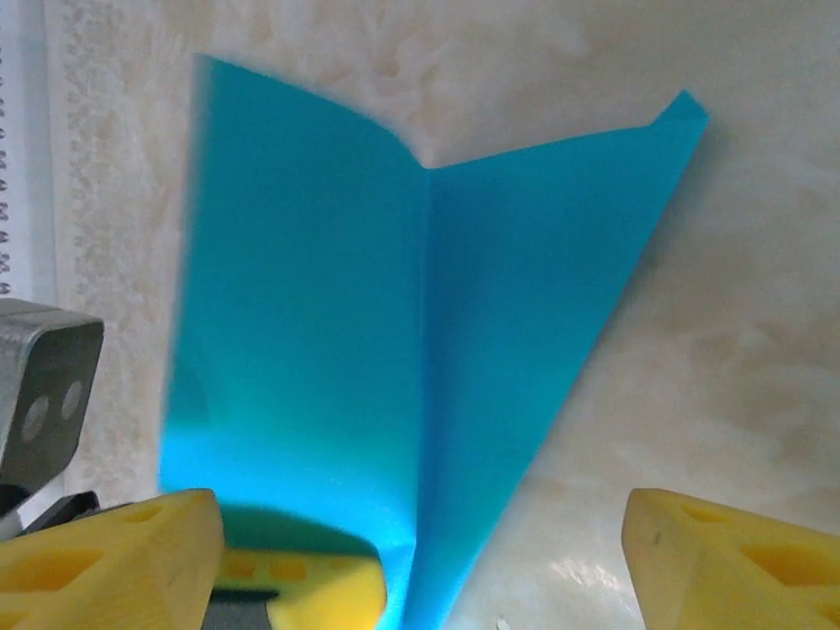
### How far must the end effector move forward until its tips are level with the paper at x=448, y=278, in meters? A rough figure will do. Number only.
0.07

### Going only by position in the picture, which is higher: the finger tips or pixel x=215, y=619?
The finger tips.

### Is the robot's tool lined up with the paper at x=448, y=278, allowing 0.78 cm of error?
No.

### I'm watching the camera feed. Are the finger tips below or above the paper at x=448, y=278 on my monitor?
Below.

